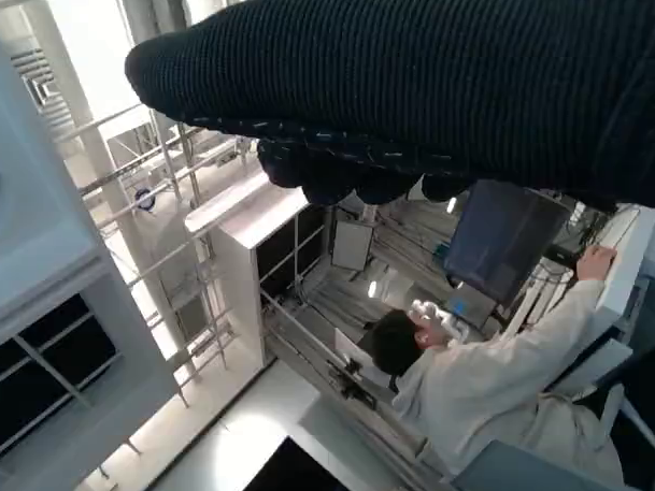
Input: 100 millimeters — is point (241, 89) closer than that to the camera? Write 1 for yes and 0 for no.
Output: 1
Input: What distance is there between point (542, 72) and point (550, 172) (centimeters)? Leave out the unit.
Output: 1.3
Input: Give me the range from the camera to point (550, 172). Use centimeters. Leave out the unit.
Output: 6.0
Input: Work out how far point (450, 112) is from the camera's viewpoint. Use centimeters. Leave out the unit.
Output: 6.2
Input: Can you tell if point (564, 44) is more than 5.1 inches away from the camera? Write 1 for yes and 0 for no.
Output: 0
